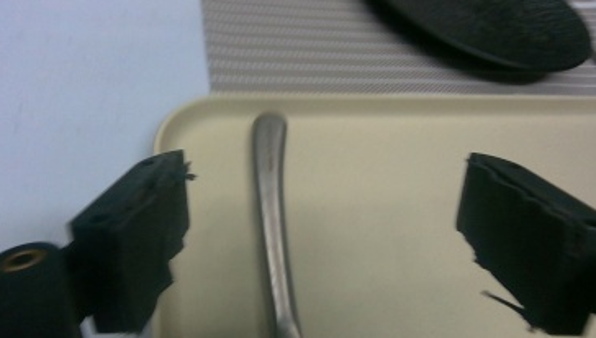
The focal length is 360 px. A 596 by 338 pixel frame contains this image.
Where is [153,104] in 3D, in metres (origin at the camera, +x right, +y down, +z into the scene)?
(-0.077, -0.035, 0.187)

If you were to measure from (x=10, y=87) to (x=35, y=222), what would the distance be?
0.081 meters

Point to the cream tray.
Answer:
(387,145)

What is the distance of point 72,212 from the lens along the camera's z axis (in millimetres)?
146

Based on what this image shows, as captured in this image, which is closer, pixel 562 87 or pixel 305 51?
pixel 305 51

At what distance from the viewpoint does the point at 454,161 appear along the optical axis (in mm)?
206

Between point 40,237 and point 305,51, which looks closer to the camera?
point 40,237

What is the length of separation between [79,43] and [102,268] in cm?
18.8

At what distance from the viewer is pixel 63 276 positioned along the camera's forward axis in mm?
58

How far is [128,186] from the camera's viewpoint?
77 mm

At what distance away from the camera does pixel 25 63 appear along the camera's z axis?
0.185m

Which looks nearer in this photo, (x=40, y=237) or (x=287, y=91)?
(x=40, y=237)

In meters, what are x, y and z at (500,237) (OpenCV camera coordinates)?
(0.046, 0.016, 0.082)

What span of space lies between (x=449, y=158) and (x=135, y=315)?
186 millimetres

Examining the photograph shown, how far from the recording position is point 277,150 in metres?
0.180

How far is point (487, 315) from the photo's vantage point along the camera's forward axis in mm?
157

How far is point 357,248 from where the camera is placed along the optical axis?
16.1cm

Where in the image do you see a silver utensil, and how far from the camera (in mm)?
[272,200], 163 mm

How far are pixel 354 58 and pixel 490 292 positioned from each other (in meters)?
0.165
